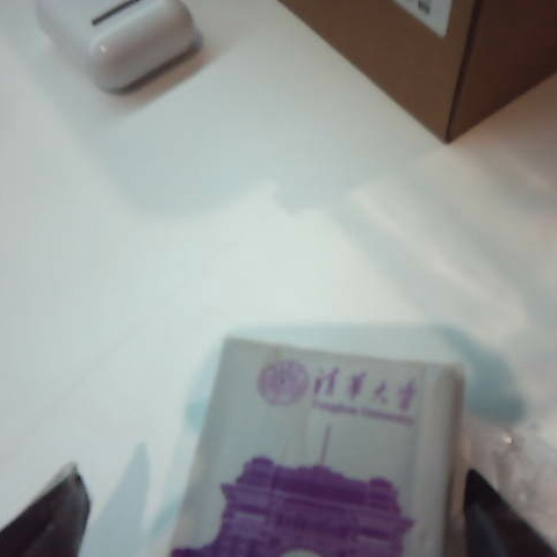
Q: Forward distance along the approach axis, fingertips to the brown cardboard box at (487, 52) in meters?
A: 0.096 m
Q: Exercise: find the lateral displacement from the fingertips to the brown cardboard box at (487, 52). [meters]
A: right 0.054 m
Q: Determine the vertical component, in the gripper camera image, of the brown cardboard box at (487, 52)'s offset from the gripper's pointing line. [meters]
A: up 0.063 m
